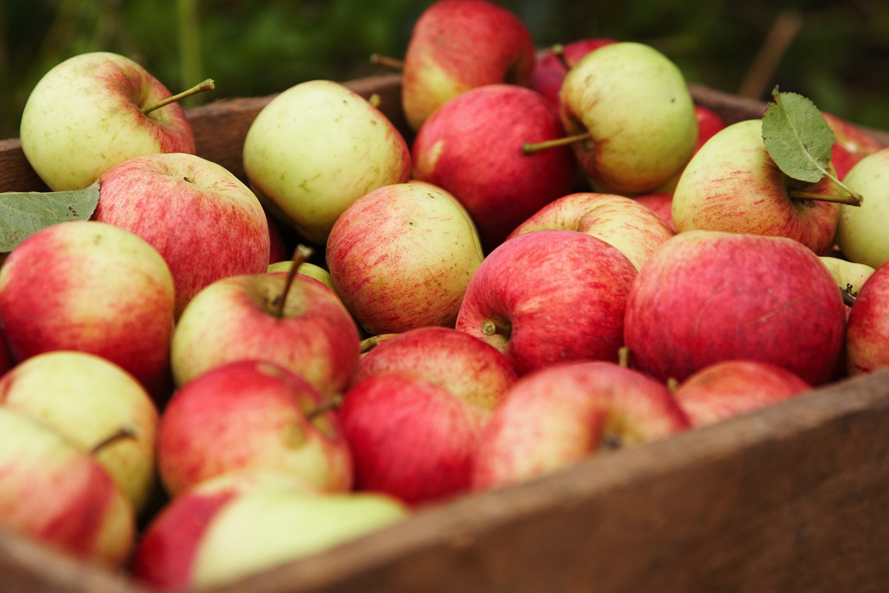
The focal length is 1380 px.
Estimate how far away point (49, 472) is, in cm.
36.6
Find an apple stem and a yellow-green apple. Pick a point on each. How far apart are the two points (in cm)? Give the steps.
Apple stem: pixel (554, 143), depth ≈ 59.0 cm
Yellow-green apple: pixel (24, 483), depth ≈ 36.3 cm
Difference across the image ≈ 20.1 cm
Depth difference = 59.0 - 36.3 = 22.7 cm
Distance = √(difference across the image² + depth difference²) = √(20.1² + 22.7²) = 30.3 cm
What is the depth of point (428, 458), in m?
0.41
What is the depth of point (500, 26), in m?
0.67
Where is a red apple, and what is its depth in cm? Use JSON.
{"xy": [572, 420], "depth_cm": 38.5}
